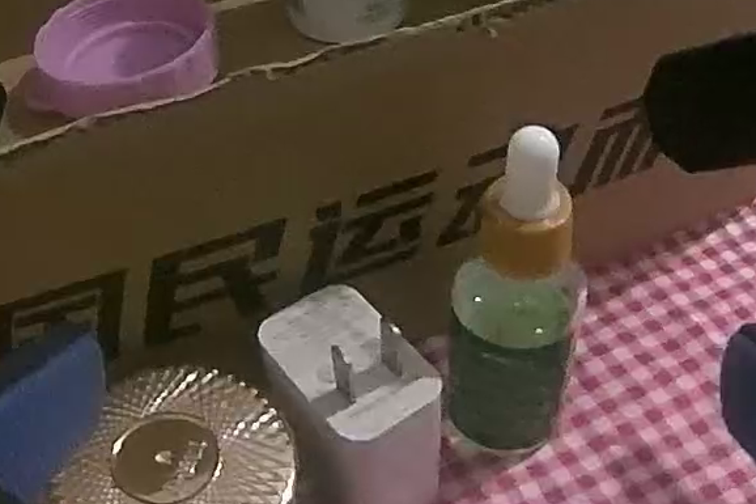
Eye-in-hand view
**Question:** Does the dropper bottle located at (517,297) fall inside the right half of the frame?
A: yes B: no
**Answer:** A

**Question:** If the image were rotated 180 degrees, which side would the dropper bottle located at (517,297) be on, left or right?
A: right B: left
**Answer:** B

